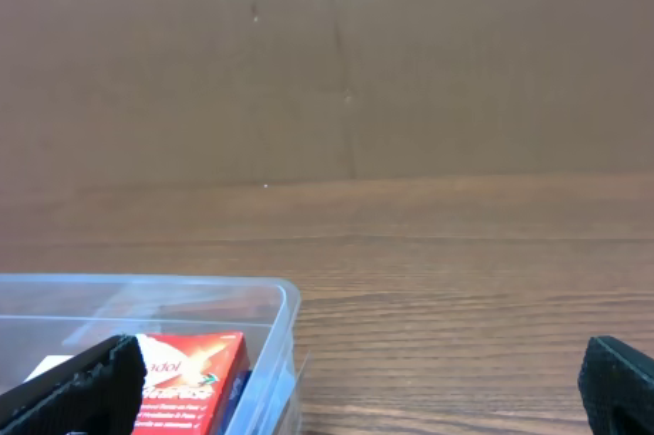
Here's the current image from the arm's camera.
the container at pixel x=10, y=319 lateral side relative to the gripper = Left
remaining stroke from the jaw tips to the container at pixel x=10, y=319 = 18.6 centimetres
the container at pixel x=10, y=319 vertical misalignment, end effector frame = 14.5 centimetres down
